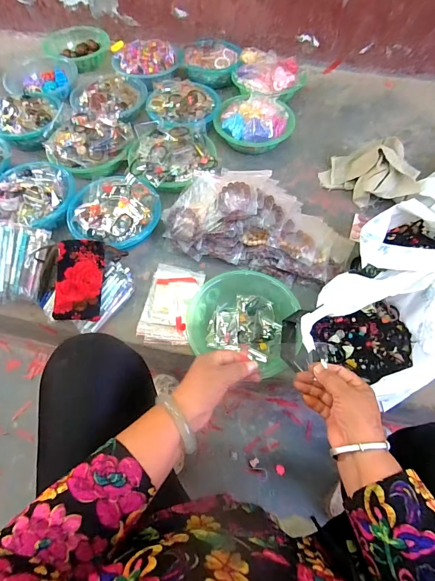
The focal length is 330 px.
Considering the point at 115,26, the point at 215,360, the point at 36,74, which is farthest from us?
the point at 115,26

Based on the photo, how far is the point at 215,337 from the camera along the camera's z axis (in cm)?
72.6

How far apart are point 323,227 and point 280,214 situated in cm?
15.2

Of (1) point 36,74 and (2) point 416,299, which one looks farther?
(1) point 36,74

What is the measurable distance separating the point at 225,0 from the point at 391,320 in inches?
48.34

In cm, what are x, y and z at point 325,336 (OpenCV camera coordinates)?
(23.0, 9.8, 71.2)

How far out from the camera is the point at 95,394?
46.3 centimetres

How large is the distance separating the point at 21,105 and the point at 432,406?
53.36 inches

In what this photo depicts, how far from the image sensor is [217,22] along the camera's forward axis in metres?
1.240

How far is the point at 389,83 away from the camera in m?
1.266

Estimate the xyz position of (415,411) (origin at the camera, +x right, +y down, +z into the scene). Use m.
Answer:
(0.416, 0.254, 0.704)

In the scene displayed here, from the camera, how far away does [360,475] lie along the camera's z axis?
35.5 centimetres

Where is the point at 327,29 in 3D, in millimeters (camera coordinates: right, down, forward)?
(391, -926, 1190)

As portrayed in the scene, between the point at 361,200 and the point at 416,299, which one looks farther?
the point at 361,200

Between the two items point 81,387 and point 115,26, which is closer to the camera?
point 81,387

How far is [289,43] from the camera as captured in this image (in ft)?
4.102

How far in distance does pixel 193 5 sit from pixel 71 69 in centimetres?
50.3

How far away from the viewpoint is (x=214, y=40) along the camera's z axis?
1.208m

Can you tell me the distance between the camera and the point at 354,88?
1.234 meters

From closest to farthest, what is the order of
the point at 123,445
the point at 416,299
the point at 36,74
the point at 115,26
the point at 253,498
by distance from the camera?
the point at 123,445 → the point at 416,299 → the point at 253,498 → the point at 36,74 → the point at 115,26

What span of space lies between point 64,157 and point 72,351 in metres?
0.678

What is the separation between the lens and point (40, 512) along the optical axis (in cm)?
30.9

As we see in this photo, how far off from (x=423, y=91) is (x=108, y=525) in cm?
159.6
